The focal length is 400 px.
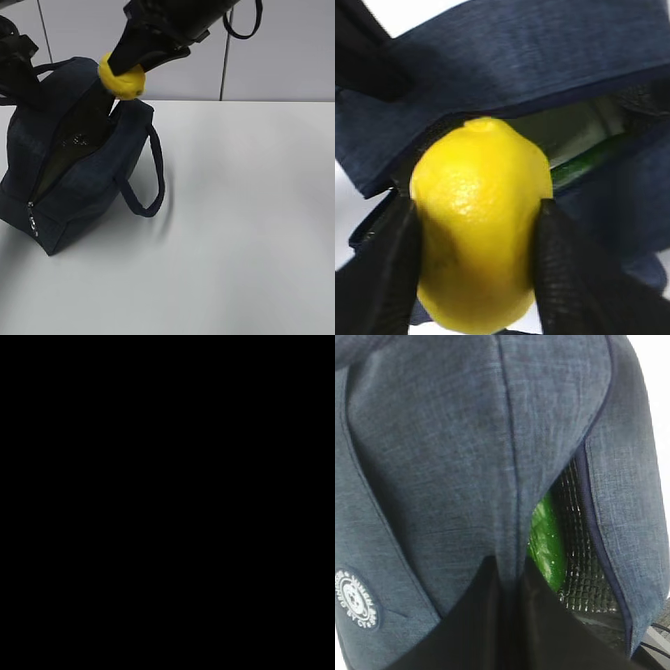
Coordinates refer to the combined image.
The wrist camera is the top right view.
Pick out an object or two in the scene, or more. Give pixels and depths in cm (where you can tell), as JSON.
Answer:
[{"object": "lunch box", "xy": [575, 130]}, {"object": "yellow lemon", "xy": [478, 183], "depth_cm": 10.8}]

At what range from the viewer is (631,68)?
0.151m

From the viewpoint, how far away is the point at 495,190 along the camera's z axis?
0.354 feet

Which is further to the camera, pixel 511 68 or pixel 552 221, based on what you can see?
pixel 511 68

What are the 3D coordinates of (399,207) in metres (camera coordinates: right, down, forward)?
(-0.028, 0.011, 0.108)

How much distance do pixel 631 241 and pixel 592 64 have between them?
0.088 m

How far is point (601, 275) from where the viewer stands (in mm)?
81

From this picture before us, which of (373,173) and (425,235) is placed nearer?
(425,235)

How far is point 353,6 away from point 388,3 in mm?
371

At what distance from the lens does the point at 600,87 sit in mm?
151

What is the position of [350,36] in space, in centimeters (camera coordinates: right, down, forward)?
(-6.3, -5.4, 16.0)

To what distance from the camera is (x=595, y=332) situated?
67mm

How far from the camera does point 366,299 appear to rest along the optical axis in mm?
70

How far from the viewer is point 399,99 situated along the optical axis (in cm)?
19.1

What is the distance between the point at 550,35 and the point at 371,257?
106mm

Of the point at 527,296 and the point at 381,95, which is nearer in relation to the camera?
the point at 527,296

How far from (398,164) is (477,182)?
0.362 ft

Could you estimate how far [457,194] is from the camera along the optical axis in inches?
4.23
